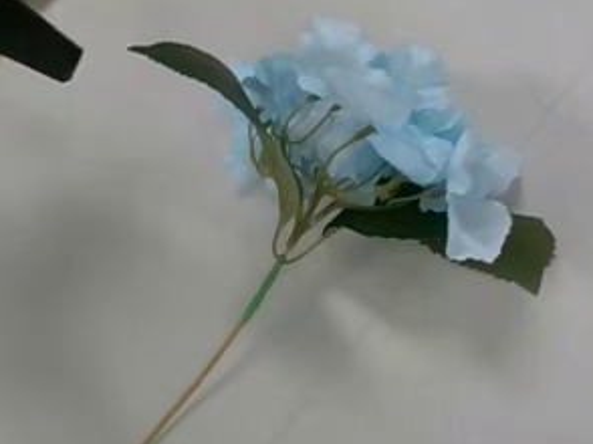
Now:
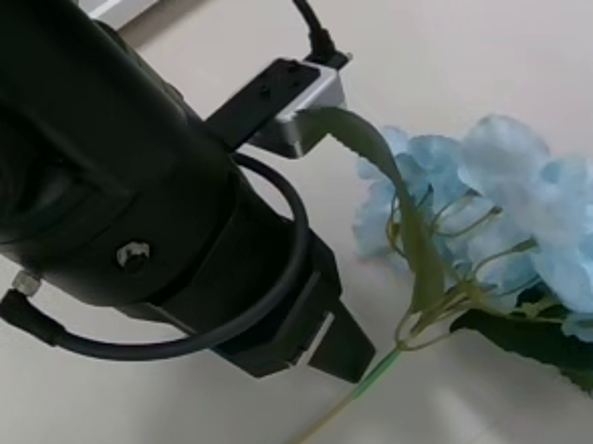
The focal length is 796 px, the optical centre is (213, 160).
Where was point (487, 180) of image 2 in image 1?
[321, 81]
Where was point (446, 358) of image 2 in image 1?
[327, 262]
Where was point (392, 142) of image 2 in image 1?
[236, 69]
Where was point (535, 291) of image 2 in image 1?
[385, 175]
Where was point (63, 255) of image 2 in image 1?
moved
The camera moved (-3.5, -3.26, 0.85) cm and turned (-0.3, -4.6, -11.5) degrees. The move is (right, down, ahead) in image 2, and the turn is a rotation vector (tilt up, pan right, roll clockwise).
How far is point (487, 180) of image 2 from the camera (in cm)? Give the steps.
In image 1: (321, 81)
Lens distortion: small
Corrected for the turn = (321, 81) rotated by (0.3, 4.6, 11.5) degrees = (401, 106)
Disparity in x = 401 − 487 = -86 px
Pixels from centre = 401 − 213 = 188 px
Depth = (focal length × move right − pixels from centre × move ahead) / disparity = (796 × (-3.5) − 188 × 0.85) / (-86) = (-2786 − 159.8) / (-86) = -2945.8 / (-86) = 34.3 cm
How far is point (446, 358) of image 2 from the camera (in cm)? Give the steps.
In image 1: (327, 262)
Lens distortion: small
Corrected for the turn = (327, 262) rotated by (0.3, 4.6, 11.5) degrees = (370, 287)
Disparity in x = 370 − 446 = -76 px
Pixels from centre = 370 − 213 = 157 px
Depth = (focal length × move right − pixels from centre × move ahead) / disparity = (796 × (-3.5) − 157 × 0.85) / (-76) = (-2786 − 133.45) / (-76) = -2919.45 / (-76) = 38.4 cm
